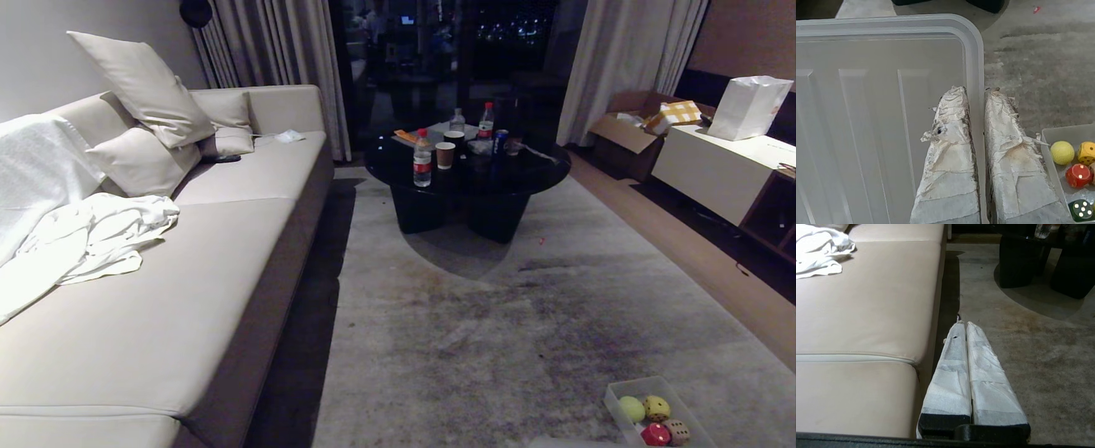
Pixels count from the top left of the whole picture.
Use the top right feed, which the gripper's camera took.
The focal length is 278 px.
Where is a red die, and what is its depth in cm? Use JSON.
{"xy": [1078, 174], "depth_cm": 72.4}
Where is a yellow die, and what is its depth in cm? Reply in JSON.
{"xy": [1089, 152], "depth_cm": 76.0}
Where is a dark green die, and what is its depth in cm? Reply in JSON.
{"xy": [1082, 209], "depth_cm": 66.7}
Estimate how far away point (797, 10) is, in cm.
146.8
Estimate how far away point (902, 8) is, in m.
1.418
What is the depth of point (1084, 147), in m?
0.768
